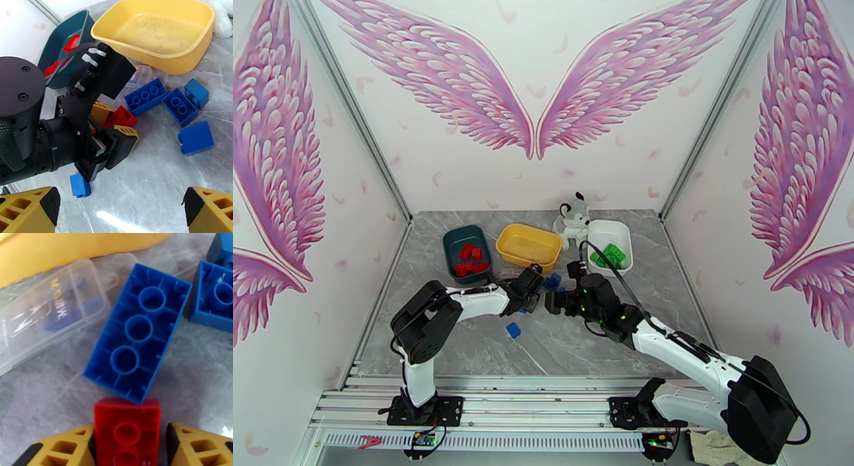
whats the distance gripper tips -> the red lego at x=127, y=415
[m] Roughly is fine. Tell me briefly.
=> Measured at the fingertips, my distance to the red lego at x=127, y=415 is 0.02 meters.
